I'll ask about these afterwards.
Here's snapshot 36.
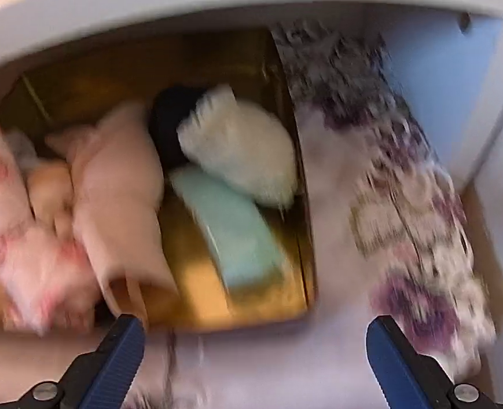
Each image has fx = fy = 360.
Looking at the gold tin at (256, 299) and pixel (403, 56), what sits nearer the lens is the gold tin at (256, 299).
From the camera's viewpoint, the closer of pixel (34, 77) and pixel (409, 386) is pixel (409, 386).
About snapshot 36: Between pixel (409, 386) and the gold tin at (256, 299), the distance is 15.2 centimetres.
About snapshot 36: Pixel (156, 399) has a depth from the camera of 19.3 centimetres.
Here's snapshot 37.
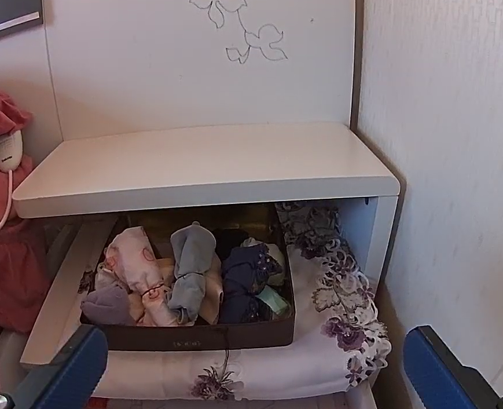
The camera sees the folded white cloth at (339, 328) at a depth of 44.8 centimetres.
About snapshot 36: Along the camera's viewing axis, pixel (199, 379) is 19.9 centimetres out.
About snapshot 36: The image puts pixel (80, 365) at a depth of 7.3 centimetres.
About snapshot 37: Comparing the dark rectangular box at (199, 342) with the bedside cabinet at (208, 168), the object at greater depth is the bedside cabinet.
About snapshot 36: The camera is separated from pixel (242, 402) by 19.1 centimetres.
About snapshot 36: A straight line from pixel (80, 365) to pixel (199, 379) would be 14.4 centimetres long.
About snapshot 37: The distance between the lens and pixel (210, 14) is 54.4 centimetres.
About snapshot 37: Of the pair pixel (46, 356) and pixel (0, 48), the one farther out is pixel (0, 48).
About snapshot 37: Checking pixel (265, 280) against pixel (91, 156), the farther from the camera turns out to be pixel (91, 156).
